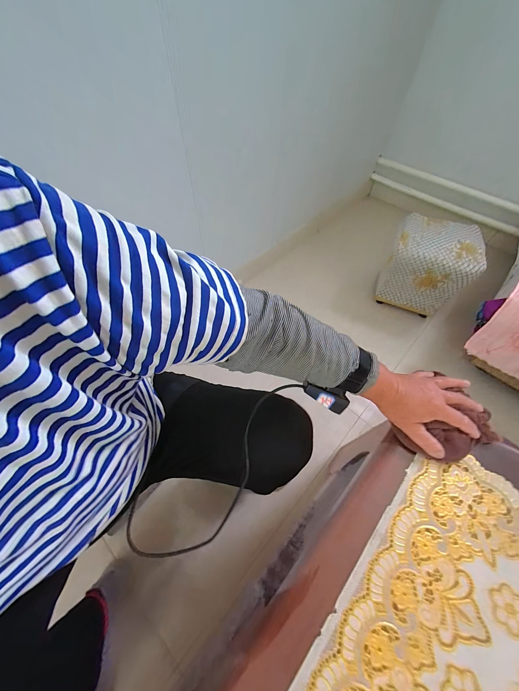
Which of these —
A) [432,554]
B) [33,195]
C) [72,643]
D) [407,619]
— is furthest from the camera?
[72,643]

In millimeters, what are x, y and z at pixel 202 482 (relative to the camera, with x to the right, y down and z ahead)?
(-182, 442, 799)

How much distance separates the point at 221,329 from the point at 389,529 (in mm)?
337

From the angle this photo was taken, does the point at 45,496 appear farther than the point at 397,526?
No

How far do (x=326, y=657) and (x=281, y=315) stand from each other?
0.37 m

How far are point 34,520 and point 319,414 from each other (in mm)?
780

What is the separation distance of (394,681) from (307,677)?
90mm

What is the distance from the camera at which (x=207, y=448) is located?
18.72 inches

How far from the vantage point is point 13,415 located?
168mm

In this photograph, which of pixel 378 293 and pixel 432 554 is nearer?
pixel 432 554

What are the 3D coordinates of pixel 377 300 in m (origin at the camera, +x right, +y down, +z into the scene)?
(0.550, -0.212, 1.158)

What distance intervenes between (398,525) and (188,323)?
370 millimetres

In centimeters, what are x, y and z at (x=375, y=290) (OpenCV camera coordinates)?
(53.7, -25.6, 114.9)

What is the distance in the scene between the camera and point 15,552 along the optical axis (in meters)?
0.22

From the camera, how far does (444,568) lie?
0.30 m

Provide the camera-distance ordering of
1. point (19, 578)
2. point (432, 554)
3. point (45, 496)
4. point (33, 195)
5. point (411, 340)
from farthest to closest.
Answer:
1. point (411, 340)
2. point (432, 554)
3. point (19, 578)
4. point (45, 496)
5. point (33, 195)

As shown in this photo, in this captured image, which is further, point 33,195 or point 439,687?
point 439,687

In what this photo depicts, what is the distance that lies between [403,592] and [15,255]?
47.9 cm

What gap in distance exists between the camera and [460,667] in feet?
0.85

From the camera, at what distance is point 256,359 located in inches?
11.75

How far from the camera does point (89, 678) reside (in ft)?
1.50

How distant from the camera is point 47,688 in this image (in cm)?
42.6

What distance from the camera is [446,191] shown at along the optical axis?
4.172ft
